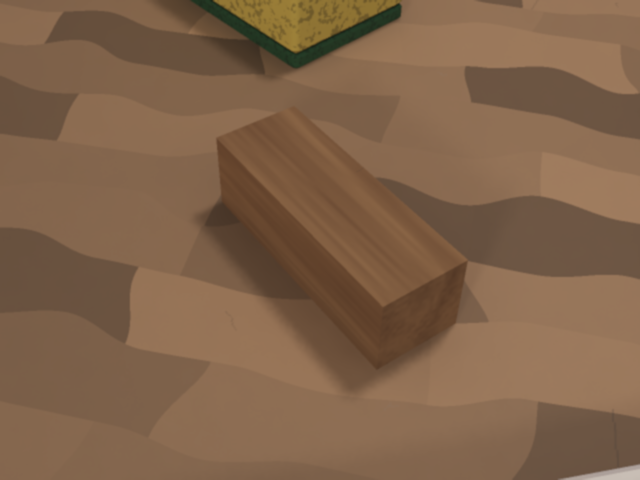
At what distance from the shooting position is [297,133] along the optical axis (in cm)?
25.2

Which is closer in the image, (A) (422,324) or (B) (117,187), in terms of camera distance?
(A) (422,324)

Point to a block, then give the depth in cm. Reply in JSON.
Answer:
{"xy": [341, 235], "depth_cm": 22.3}

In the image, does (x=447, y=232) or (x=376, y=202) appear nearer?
(x=376, y=202)

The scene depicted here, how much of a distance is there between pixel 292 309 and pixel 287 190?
3.2 cm

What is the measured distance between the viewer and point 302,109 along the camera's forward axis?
0.302 meters

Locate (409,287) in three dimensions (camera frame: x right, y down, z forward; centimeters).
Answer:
(2.2, 1.1, 21.1)

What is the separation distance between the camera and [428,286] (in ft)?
0.701

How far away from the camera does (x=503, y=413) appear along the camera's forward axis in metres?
0.215

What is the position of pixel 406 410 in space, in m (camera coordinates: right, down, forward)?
(0.021, 0.042, 0.216)

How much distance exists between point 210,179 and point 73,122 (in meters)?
0.056

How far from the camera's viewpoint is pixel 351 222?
8.92 inches

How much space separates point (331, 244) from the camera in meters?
0.221

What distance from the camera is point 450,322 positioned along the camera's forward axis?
233 mm

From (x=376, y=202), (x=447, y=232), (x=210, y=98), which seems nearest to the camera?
(x=376, y=202)

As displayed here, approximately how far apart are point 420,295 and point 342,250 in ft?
0.074

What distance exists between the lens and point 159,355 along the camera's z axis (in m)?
0.226

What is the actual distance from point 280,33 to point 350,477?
0.563ft
